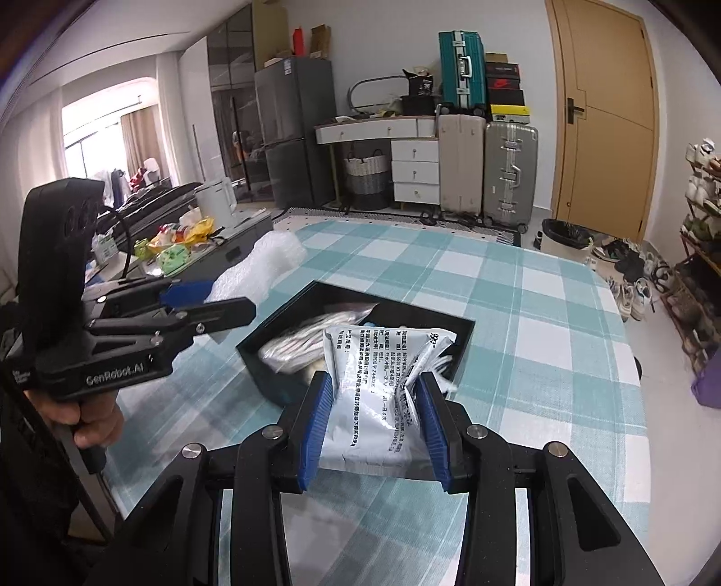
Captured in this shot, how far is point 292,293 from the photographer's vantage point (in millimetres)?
413

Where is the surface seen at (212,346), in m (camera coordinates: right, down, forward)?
(-0.220, 0.046, 0.329)

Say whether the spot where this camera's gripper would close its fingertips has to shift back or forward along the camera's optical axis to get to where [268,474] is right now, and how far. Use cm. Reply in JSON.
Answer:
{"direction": "back", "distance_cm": 6.9}

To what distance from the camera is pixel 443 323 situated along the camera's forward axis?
243 millimetres

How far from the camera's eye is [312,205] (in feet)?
7.36

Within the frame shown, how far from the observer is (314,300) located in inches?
11.63

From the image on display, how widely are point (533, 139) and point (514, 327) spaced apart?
156.8 cm

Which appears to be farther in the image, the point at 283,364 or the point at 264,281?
the point at 283,364

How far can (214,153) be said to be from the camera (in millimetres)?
2399

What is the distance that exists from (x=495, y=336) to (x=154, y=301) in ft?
1.13

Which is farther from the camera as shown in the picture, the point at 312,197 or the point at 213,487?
the point at 312,197

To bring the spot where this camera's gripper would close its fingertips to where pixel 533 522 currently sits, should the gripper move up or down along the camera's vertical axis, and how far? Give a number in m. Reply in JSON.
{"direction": "down", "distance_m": 0.023}

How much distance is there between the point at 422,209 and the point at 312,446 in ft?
6.74

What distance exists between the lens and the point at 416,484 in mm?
187

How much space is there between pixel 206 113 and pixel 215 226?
8.346 ft

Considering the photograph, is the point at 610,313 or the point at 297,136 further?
the point at 297,136

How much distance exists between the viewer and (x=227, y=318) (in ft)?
0.48

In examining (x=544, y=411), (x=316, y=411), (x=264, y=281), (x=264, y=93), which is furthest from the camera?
(x=264, y=93)

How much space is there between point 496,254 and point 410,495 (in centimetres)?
43.7

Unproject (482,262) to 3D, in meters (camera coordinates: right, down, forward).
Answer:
(0.190, -0.088, 0.452)

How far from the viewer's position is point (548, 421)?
0.697 feet

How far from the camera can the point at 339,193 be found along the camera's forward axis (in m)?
2.24

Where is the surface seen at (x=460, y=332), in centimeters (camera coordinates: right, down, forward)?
(7.7, 1.8, 23.7)

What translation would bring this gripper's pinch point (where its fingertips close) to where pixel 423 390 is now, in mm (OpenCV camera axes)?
(19, -6, -24)

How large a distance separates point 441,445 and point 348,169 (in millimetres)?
2208

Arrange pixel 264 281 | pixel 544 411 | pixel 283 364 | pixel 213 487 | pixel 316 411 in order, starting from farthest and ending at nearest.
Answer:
pixel 544 411 → pixel 283 364 → pixel 264 281 → pixel 316 411 → pixel 213 487

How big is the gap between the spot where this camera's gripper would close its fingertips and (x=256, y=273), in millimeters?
108
